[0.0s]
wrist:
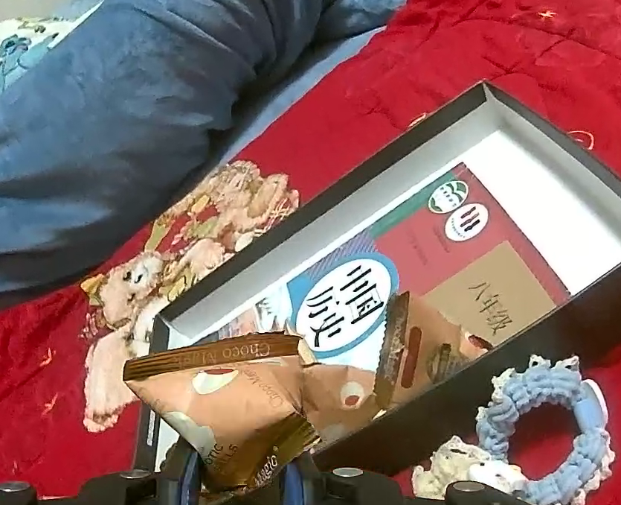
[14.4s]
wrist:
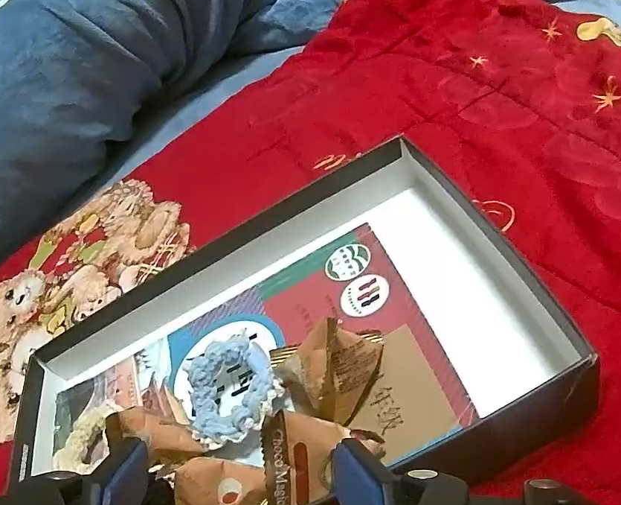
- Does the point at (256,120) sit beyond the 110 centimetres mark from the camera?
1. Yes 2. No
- 2
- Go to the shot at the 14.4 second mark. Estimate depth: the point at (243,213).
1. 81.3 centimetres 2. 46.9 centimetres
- 2
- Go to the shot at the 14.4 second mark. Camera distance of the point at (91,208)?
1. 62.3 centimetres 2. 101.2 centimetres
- 1
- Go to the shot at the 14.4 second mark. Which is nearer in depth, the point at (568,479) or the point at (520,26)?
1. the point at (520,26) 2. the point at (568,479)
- 2
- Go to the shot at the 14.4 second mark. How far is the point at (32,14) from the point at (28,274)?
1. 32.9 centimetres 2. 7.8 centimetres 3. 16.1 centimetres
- 1
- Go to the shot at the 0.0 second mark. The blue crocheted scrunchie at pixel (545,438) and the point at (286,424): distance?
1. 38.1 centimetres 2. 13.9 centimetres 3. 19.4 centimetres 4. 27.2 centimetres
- 2
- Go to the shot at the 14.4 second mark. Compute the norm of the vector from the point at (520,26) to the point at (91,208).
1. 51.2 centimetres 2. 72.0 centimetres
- 1
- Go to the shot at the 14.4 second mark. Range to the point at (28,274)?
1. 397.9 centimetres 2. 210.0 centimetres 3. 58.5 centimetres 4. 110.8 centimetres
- 3
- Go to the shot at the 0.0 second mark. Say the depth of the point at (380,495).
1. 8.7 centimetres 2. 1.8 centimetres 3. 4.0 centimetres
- 1
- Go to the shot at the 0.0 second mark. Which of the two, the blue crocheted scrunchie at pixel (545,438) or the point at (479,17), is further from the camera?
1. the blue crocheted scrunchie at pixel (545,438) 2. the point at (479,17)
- 2
